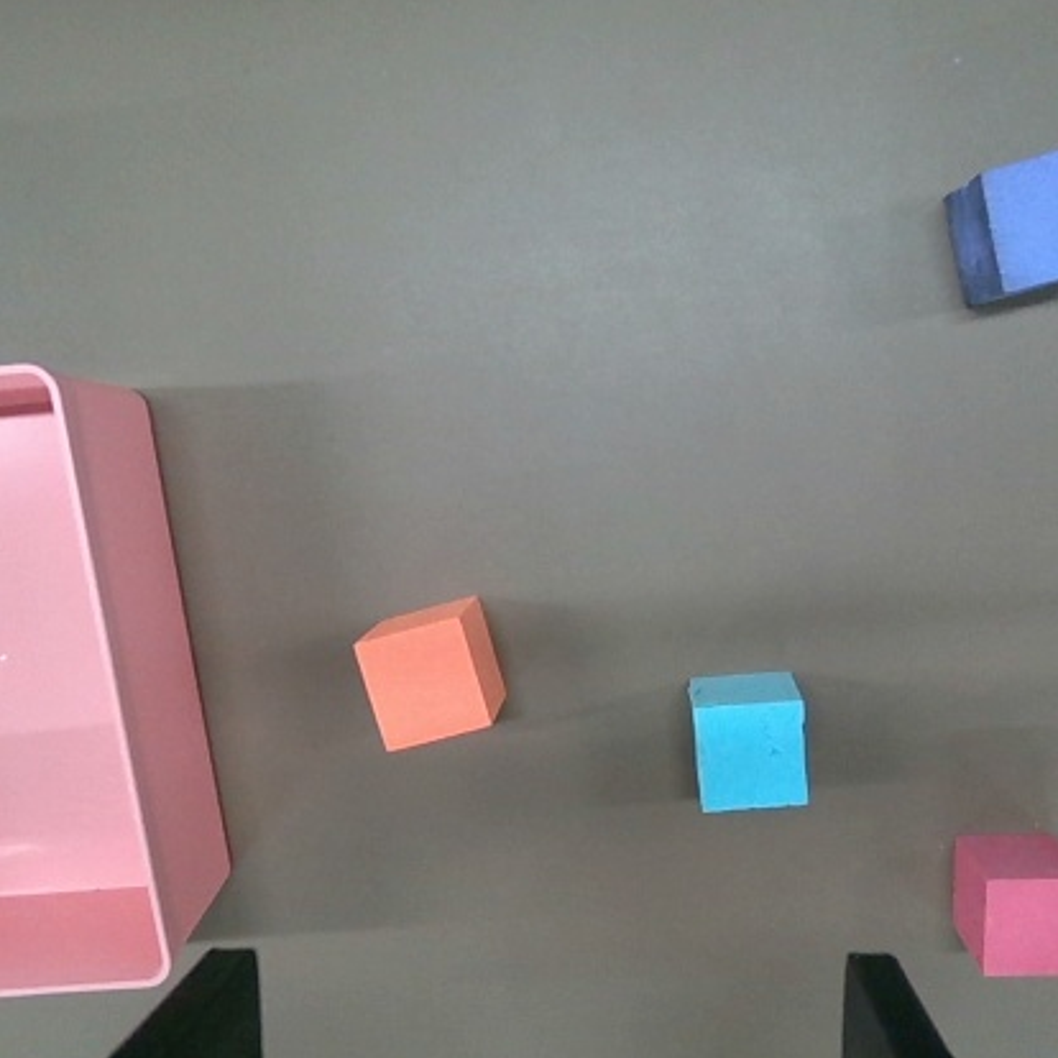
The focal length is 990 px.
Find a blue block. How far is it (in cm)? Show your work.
Location: (1033, 221)
Edges: (1016, 161), (1051, 282)
Size in the image = sqrt((1051 - 1016)^2 + (282 - 161)^2) = 126 px
True size ≈ 5.9 cm
Depth = focal length * true size / size in the image = 990 * 5.9 / 126 = 46.4 cm
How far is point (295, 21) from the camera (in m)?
0.518
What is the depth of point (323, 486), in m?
0.566
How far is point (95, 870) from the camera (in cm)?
61.4
